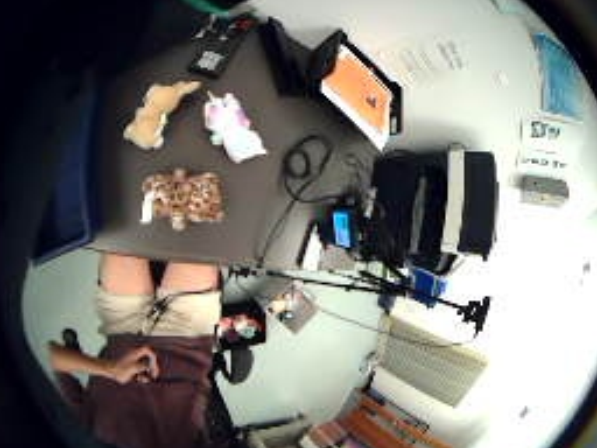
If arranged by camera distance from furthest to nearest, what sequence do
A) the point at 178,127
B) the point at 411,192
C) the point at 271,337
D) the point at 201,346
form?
the point at 271,337 → the point at 411,192 → the point at 201,346 → the point at 178,127

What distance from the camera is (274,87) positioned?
0.406 m

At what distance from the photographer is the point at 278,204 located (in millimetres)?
456

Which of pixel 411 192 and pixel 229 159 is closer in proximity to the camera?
pixel 229 159

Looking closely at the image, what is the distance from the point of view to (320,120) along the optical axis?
1.609 feet

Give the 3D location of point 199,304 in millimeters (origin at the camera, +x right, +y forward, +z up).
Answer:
(-299, 456, -238)

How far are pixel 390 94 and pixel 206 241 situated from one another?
0.760 metres

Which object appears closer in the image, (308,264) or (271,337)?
(308,264)

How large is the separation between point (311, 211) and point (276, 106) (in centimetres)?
31.1

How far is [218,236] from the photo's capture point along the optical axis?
38.5cm

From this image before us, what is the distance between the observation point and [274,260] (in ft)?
1.523

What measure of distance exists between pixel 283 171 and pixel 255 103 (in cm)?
19.4

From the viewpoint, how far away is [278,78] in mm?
405

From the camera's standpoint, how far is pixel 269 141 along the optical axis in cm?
42.3

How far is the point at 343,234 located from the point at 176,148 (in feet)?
1.571

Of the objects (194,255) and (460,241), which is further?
(460,241)

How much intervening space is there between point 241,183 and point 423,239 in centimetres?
82.6

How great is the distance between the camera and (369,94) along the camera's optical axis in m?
0.450

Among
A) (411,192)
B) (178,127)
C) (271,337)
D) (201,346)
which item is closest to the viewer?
(178,127)

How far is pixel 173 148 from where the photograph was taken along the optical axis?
12.32 inches

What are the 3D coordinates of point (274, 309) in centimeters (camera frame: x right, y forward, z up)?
(-18.1, 118.3, -61.2)

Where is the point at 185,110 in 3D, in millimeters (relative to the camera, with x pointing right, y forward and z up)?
(-257, 310, 254)

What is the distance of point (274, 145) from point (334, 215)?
0.260 metres
